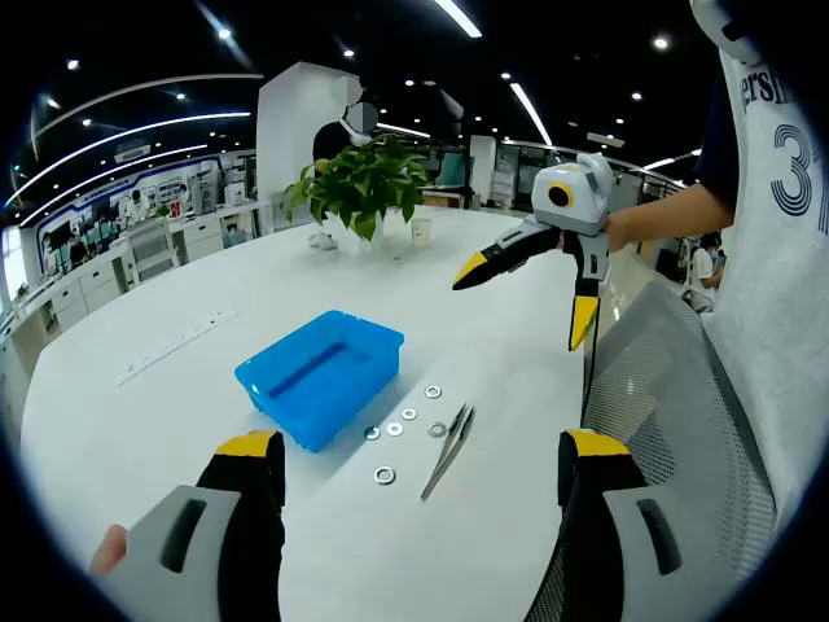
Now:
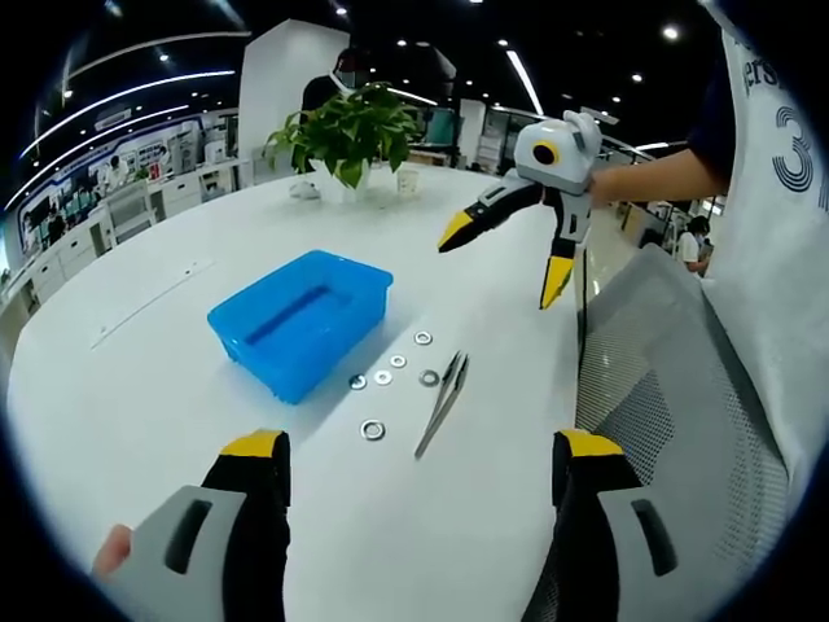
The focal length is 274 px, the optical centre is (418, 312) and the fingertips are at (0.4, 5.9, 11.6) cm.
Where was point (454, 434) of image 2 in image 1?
[462, 478]
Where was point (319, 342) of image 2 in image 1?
[337, 397]
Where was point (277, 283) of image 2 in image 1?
[298, 342]
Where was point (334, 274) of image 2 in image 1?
[351, 333]
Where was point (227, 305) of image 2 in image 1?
[252, 361]
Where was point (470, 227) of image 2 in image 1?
[484, 267]
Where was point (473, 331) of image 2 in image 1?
[480, 383]
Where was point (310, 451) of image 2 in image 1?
[327, 493]
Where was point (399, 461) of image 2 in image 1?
[408, 504]
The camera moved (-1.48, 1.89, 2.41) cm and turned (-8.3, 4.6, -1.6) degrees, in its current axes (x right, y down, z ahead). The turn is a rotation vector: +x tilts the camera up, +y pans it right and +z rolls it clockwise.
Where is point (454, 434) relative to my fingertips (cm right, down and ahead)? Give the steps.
Match in image 1: (462, 478)
Lens distortion: too large to triangulate
Estimated depth ~ 20.4 cm
Right of the camera ~ 2.9 cm
Down from the camera ~ 9.8 cm
From the fingertips = (right, down, depth) - fingertips = (2.9, 9.8, 20.4) - (0.4, 5.9, 11.6) = (2.5, 3.9, 8.8) cm
Between the fingers? no
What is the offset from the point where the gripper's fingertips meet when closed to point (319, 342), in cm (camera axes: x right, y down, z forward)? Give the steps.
Match in image 1: (337, 397)
Lens distortion: too large to triangulate
Estimated depth ~ 20.6 cm
Right of the camera ~ -7.9 cm
Down from the camera ~ 2.4 cm
From the fingertips = (right, down, depth) - fingertips = (-7.9, 2.4, 20.6) - (0.4, 5.9, 11.6) = (-8.3, -3.5, 9.0) cm
Between the fingers? no
